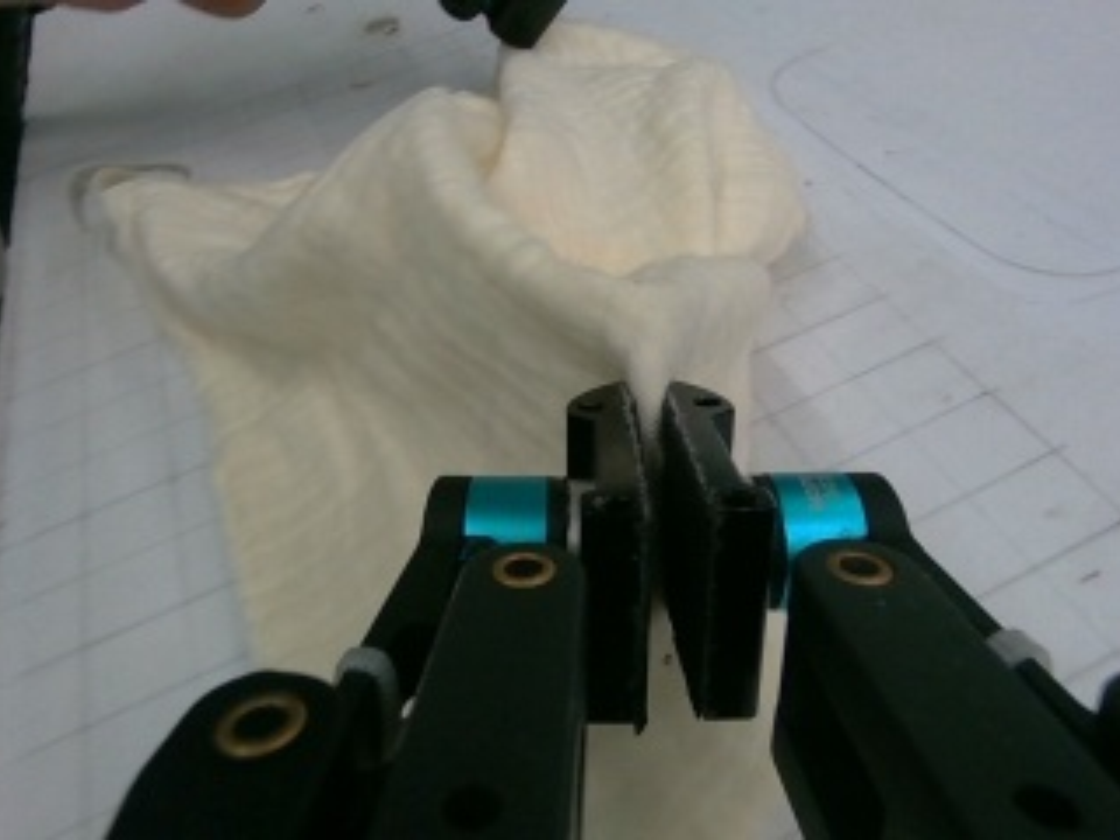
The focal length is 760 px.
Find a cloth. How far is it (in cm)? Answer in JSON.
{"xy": [519, 253], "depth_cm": 15.9}
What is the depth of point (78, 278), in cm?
26.1
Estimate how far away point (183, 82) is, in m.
0.348
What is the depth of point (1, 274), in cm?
135.0
